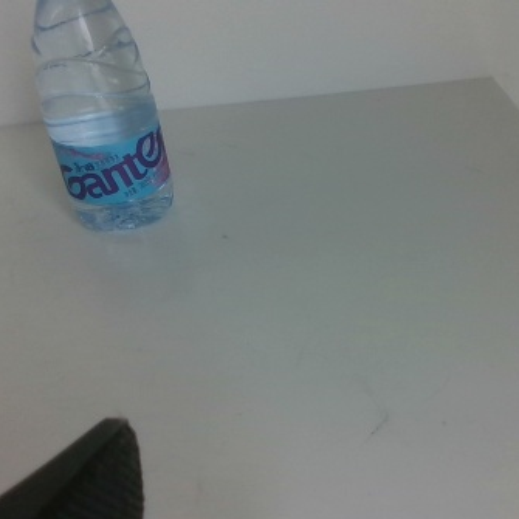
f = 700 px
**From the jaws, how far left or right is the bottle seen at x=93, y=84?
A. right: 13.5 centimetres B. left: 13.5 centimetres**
B.

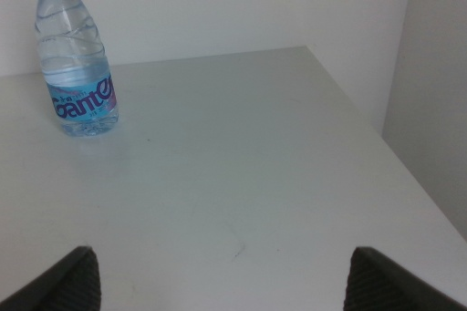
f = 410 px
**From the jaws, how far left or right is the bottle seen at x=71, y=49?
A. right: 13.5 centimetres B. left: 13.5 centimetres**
B.

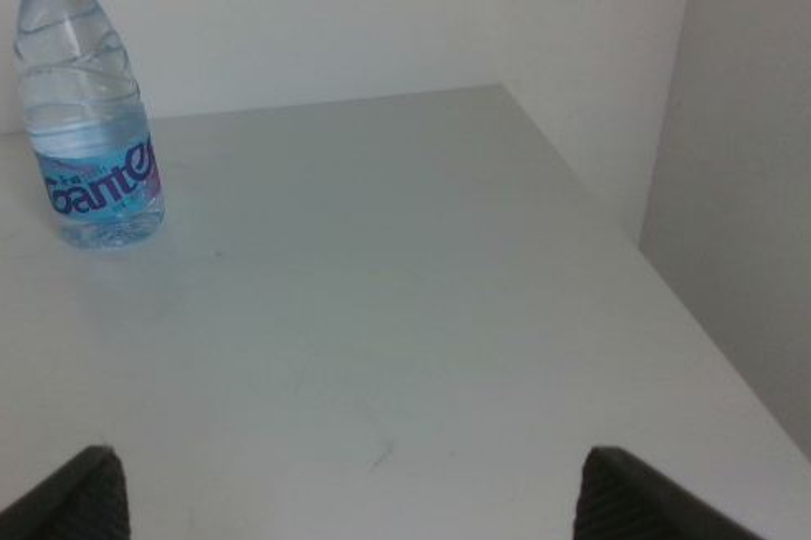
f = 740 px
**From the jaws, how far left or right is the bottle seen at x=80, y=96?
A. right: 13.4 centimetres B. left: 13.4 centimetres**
B.

